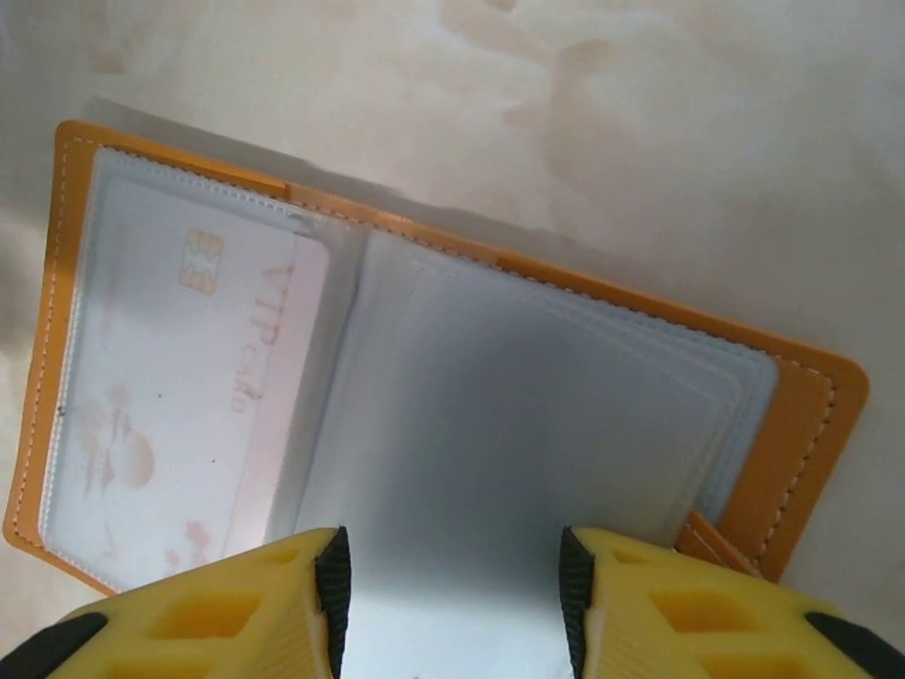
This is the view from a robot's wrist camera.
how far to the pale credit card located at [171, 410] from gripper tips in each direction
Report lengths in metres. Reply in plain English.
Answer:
0.06 m left, 0.01 m up and 0.03 m forward from the fingertips.
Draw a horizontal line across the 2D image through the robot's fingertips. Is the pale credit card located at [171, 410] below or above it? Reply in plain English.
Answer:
In the 2D image, the pale credit card located at [171, 410] is above the robot's fingertips.
